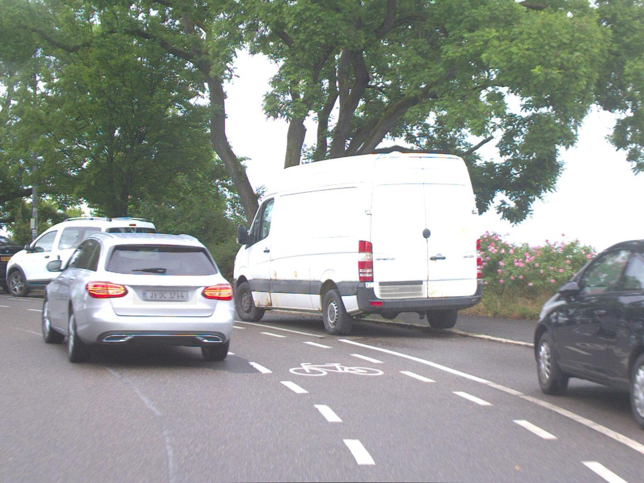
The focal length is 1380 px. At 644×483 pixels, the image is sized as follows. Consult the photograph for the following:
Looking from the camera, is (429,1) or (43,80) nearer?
(429,1)

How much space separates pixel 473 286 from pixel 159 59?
1834 cm

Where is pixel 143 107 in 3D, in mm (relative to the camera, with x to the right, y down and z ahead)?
(-4796, -3565, 37001)

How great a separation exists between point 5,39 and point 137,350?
17528mm

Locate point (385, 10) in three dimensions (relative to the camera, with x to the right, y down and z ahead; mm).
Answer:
(1287, -4639, 27888)

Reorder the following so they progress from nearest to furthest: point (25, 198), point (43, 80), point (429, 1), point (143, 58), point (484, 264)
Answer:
point (484, 264) → point (429, 1) → point (143, 58) → point (43, 80) → point (25, 198)

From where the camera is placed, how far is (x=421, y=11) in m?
28.1

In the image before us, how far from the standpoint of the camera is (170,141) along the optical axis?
1507 inches

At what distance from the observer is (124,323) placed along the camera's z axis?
46.7 feet

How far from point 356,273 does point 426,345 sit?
5.77 ft

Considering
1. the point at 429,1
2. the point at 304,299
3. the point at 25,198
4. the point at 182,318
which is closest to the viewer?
the point at 182,318

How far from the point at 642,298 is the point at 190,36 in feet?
99.1

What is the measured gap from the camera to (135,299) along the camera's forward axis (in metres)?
14.3

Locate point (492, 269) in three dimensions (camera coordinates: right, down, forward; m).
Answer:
(2.47, 0.41, 19.98)

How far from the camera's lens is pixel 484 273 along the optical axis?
19.8 m

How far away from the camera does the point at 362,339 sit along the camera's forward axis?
18982 mm

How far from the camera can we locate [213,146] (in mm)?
38815

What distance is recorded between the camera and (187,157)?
38.3 meters

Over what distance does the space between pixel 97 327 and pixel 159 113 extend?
73.0ft

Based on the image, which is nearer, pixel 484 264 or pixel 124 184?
pixel 484 264

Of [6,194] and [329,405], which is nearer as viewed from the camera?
[329,405]

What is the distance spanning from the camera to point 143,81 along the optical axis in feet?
121

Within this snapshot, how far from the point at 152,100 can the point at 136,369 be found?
78.9 feet
